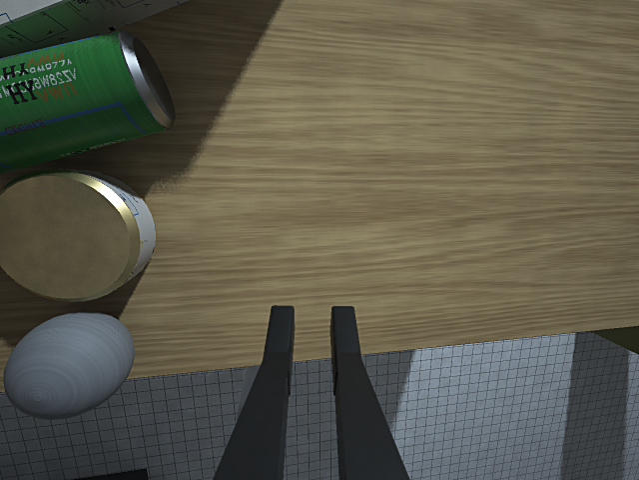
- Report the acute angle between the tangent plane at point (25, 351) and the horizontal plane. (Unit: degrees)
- Roughly 51 deg
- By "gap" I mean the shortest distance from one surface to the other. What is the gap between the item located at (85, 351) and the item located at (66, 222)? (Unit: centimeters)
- Roughly 0.9 cm
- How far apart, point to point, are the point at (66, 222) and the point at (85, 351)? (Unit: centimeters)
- Roughly 7.9 cm
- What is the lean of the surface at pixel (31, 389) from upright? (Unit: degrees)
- Roughly 80 deg
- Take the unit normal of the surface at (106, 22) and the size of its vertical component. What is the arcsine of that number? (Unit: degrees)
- Roughly 0 deg
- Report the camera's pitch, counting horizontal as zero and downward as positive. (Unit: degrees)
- Roughly 75 deg
